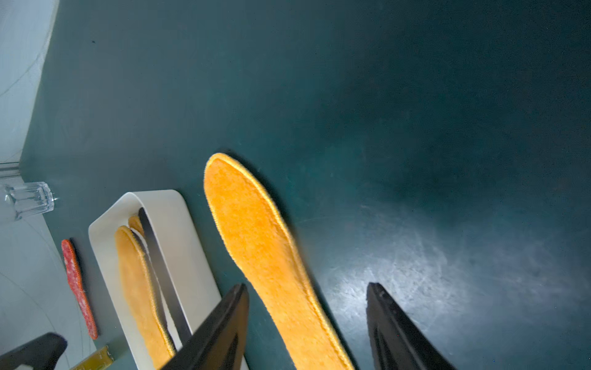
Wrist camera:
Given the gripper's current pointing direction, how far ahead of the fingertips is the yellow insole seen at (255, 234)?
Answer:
3.1 inches
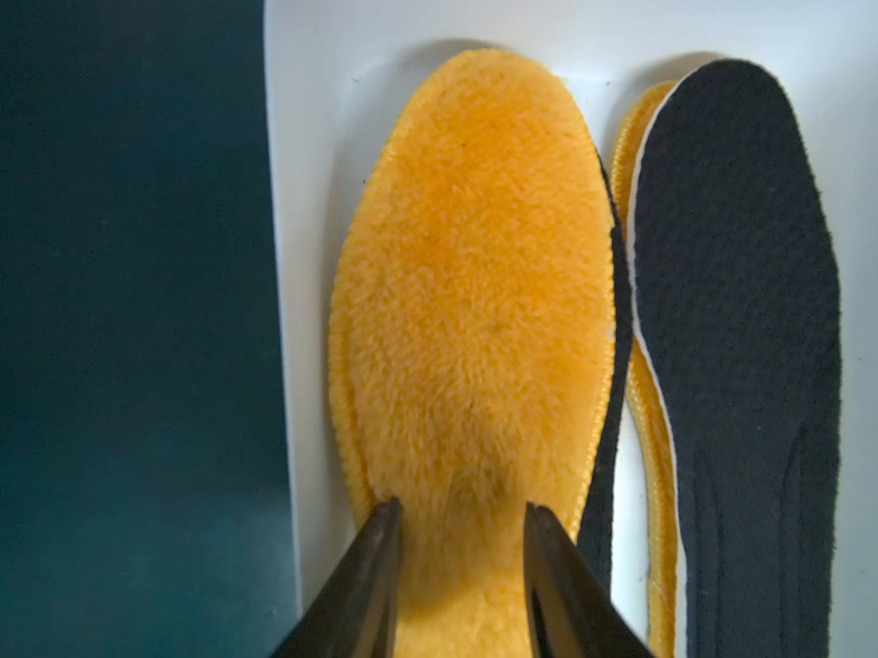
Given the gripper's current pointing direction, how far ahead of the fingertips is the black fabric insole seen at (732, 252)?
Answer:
2.1 inches
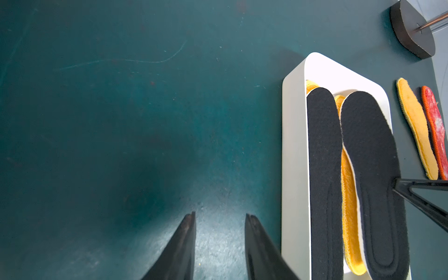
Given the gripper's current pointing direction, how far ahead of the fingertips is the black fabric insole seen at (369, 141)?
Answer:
5.1 inches
